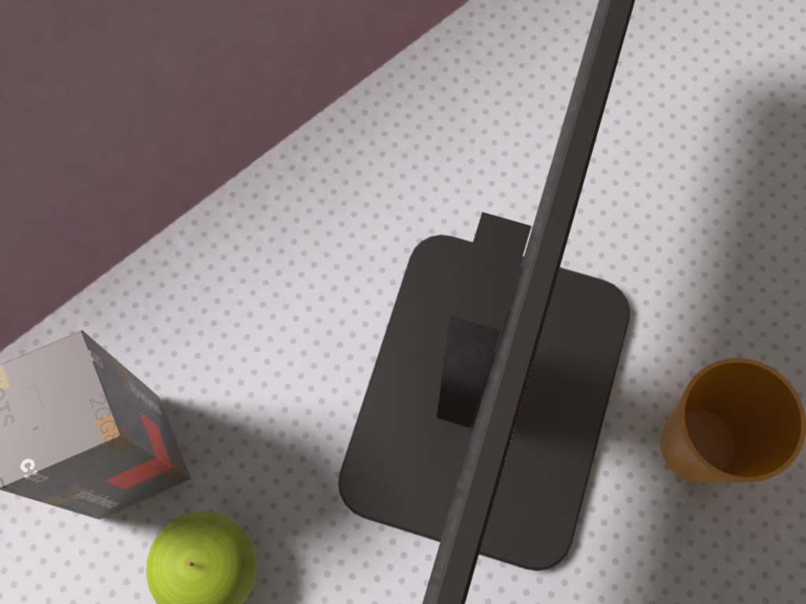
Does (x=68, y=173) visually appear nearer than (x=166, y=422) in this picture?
No

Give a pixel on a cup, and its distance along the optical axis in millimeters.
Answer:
[734, 425], 746 millimeters

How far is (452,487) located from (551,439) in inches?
3.09

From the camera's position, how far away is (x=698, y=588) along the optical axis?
72.9 cm

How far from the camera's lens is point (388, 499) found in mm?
738

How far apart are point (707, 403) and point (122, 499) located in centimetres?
41.3

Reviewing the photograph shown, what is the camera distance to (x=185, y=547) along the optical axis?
674mm

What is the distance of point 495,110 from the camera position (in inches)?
32.83

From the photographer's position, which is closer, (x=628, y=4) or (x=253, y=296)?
(x=628, y=4)

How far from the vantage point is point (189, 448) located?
0.759m

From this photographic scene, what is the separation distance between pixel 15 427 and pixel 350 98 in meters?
0.391

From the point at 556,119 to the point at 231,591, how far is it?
0.433 m

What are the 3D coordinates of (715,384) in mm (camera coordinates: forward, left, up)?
(707, -211, -56)

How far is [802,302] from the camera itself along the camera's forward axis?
78.7 cm

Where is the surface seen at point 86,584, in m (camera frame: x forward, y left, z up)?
(0.732, 0.220, -0.197)

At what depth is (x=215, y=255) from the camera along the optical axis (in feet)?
2.627

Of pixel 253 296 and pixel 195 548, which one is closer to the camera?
pixel 195 548

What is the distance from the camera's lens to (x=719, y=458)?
75.0cm
